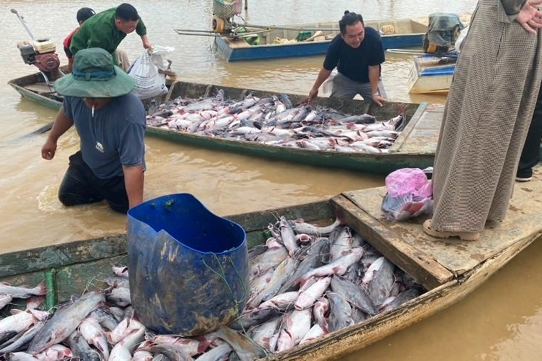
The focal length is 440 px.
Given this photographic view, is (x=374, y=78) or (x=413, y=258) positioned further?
(x=374, y=78)

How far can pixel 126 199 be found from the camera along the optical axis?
5462 millimetres

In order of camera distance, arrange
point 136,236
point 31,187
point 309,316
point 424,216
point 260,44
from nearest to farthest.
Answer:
point 136,236 → point 309,316 → point 424,216 → point 31,187 → point 260,44

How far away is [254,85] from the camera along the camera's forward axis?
39.9ft

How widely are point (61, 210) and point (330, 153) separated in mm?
3781

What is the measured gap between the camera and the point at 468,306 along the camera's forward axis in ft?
13.0

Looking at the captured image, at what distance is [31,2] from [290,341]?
94.1ft

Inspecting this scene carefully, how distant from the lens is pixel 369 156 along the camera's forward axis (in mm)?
6051

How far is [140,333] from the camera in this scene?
3.19 metres

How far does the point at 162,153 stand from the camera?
25.2 feet

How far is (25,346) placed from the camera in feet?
10.4

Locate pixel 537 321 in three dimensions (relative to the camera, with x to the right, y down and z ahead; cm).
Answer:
(236, 125, 382)

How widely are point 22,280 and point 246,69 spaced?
35.7 ft

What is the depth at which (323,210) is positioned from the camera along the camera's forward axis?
4728 millimetres

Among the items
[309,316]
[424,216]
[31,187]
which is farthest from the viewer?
[31,187]

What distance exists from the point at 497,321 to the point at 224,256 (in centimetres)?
262

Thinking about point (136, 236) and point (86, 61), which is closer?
point (136, 236)

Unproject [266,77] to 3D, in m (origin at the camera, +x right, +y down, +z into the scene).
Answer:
(-0.13, -3.09, 13.00)

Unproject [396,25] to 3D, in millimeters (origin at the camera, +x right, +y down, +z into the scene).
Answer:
(4768, -5888, 16450)

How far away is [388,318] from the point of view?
10.5ft

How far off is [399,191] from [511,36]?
165 centimetres

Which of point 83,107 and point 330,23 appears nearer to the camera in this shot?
point 83,107

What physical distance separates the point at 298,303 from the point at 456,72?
7.18 ft
